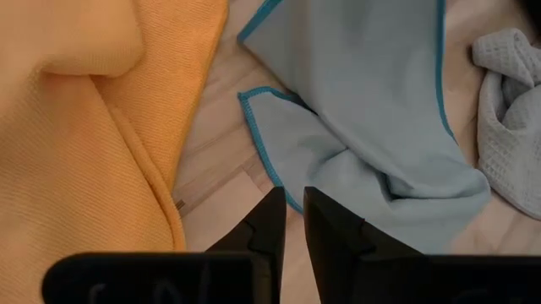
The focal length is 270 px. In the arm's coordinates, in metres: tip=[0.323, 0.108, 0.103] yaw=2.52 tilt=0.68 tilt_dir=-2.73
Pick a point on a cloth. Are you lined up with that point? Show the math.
Cloth: at (95, 127)
Spot straight below the gripper: (229, 209)
Error right in the image: about -0.092 m
Error up in the image: about 0.047 m
Image right, in the arm's axes = (cos(yaw), sin(yaw)) = (cos(2.52), sin(2.52)) = (-0.813, 0.582)
Image up, in the arm's axes = (-sin(yaw), cos(yaw)) = (-0.582, -0.813)
Move = error right * image right + error up * image up = -0.092 * (-0.813, 0.582) + 0.047 * (-0.582, -0.813) = (0.047, -0.092) m
New position = tip + move = (0.323, 0.108) + (0.047, -0.092) = (0.370, 0.016) m
Length of the move = sqrt(0.047^2 + (-0.092)^2) = 0.103 m
Lined up (within 0.02 m)? 0.103 >= 0.02, so no
